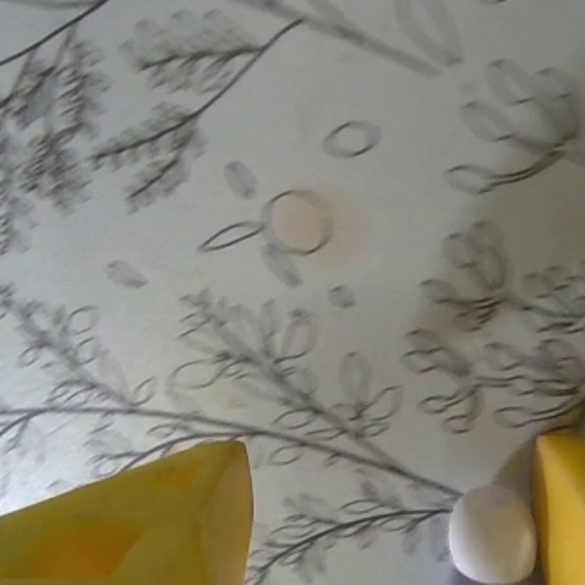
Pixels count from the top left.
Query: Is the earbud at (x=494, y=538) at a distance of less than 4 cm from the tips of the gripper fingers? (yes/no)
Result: Yes.
